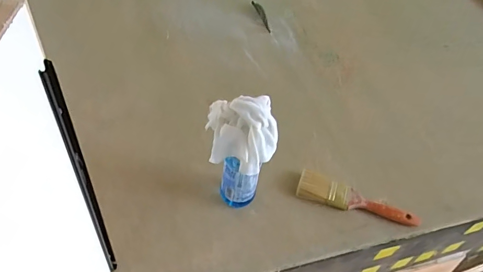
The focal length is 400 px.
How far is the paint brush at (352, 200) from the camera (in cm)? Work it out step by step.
Opposite edges: (297, 184), (420, 221)
True size parallel to the image plane ~ 23.5 cm
Size in the image = sqrt((420 - 297)**2 + (221 - 184)**2) = 128 px
Distance from the camera = focal length * true size / size in the image = 400 * 23.5 / 128 = 73.4 cm
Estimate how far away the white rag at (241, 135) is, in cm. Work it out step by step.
Opposite edges: (243, 95), (243, 174)
True size parallel to the image plane ~ 11.4 cm
Size in the image = 174 - 95 = 79 px
Distance from the camera = focal length * true size / size in the image = 400 * 11.4 / 79 = 57.7 cm
